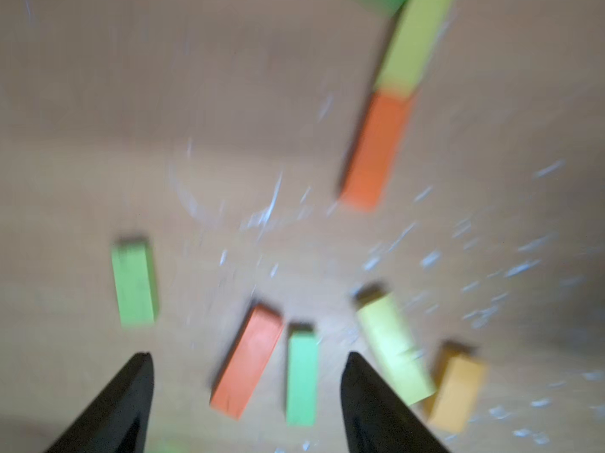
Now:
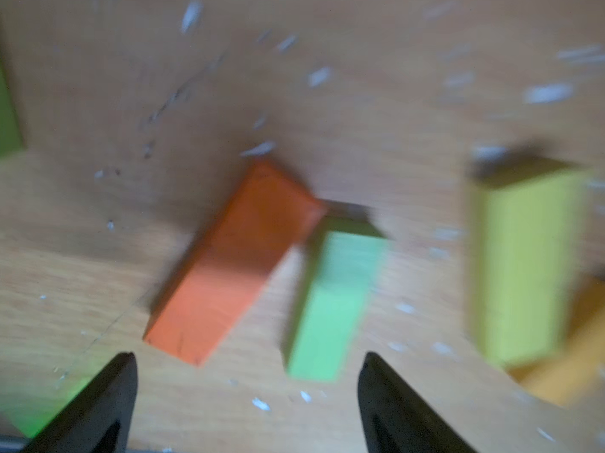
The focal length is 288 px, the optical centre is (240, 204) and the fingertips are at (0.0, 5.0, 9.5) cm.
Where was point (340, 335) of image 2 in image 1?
[310, 394]
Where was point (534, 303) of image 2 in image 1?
[403, 364]
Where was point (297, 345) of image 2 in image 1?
[288, 402]
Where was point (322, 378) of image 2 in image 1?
[306, 423]
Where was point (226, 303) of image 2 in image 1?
[248, 376]
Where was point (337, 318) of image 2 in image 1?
[306, 383]
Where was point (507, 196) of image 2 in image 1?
[361, 311]
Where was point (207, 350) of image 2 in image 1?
[242, 407]
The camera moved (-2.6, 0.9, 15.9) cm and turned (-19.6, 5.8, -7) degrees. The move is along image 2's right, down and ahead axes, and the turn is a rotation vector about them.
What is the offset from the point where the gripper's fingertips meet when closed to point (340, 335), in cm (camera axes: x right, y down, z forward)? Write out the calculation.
Match in image 1: (310, 394)
Lens distortion: small
With the camera's turn undone = (310, 394) rotated by (19.6, -5.8, 7) degrees = (257, 277)
Shift in x = 257 - 340 = -83 px
Pixels from centre = 257 - 240 = 17 px
Depth = (focal length × move right - pixels from centre × move ahead) / shift = (288 × (-2.6) - 17 × 15.9) / (-83) = (-748.8 - 270.3) / (-83) = -1019.1 / (-83) = 12.3 cm
Right of the camera ≈ 4.3 cm
Down from the camera ≈ 5.2 cm
From the fingertips = (right, down, depth) - fingertips = (4.3, 5.2, 12.3) - (0.0, 5.0, 9.5) = (4.3, 0.2, 2.8) cm
Between the fingers? no
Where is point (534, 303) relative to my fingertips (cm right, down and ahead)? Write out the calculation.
Match in image 1: (403, 364)
Lens distortion: small
With the camera's turn undone = (403, 364) rotated by (19.6, -5.8, 7) degrees = (338, 262)
Shift in x = 338 - 534 = -196 px
Pixels from centre = 338 - 240 = 98 px
Depth = (focal length × move right - pixels from centre × move ahead) / shift = (288 × (-2.6) - 98 × 15.9) / (-196) = (-748.8 - 1558.2) / (-196) = -2307 / (-196) = 11.8 cm
Right of the camera ≈ 12.1 cm
Down from the camera ≈ 3.8 cm
From the fingertips = (right, down, depth) - fingertips = (12.1, 3.8, 11.8) - (0.0, 5.0, 9.5) = (12.1, -1.2, 2.3) cm
Between the fingers? no
